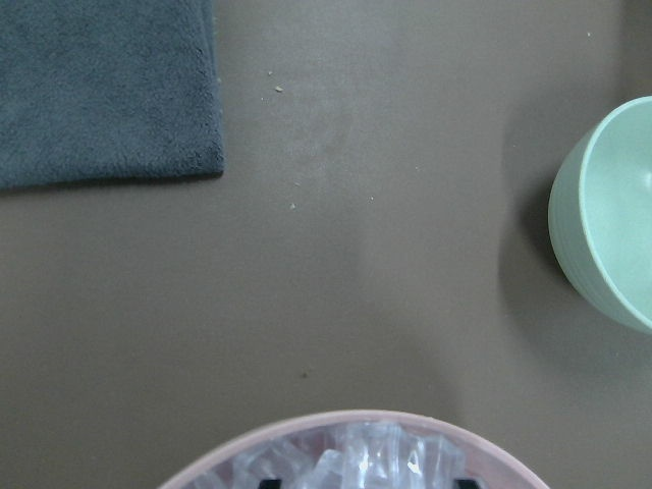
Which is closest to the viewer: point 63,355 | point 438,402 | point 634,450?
point 63,355

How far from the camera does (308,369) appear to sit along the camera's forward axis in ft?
0.813

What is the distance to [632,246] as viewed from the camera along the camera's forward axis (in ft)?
0.994

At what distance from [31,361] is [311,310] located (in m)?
0.135

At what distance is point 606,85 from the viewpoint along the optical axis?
0.325 m

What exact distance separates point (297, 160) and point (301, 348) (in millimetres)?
104

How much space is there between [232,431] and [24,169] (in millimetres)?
160

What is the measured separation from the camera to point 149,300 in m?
0.235

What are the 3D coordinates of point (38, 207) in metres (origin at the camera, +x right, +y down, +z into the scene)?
(-0.141, -0.017, 0.230)

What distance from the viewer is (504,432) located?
0.878ft

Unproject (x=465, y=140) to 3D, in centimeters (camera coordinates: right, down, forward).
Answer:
(8.5, -6.4, 29.2)

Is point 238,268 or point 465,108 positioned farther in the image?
point 465,108

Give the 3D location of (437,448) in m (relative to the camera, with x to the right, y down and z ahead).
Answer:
(0.039, 0.073, 0.168)

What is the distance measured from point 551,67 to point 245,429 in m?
0.296

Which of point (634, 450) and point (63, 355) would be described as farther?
point (634, 450)

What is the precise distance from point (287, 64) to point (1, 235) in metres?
0.173

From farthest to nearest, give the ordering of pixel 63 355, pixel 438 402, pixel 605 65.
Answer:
pixel 605 65
pixel 438 402
pixel 63 355

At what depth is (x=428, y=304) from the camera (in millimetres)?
269

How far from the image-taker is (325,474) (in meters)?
0.164

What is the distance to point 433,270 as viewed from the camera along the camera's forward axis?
0.897ft

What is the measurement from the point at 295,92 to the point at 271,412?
176 millimetres

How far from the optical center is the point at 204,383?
0.235 metres

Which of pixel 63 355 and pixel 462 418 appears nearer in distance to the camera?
pixel 63 355
